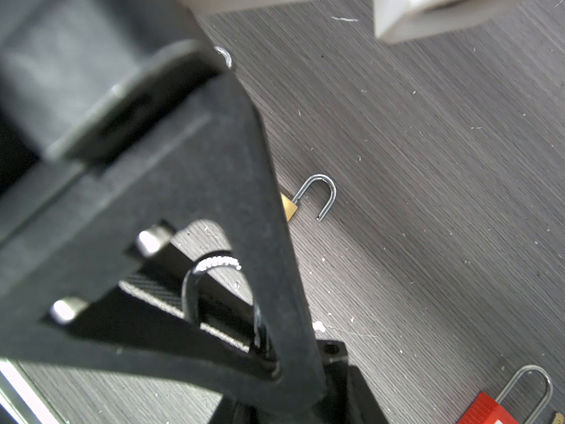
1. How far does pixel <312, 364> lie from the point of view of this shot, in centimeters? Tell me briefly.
Maybe 7.0cm.
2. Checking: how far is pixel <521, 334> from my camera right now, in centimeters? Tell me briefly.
Depth: 20.6cm.
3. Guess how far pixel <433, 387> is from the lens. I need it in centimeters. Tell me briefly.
Looks like 20.5cm.
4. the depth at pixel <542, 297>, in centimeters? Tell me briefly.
20.8cm from the camera.
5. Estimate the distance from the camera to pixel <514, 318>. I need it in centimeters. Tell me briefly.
Somewhere near 20.8cm.
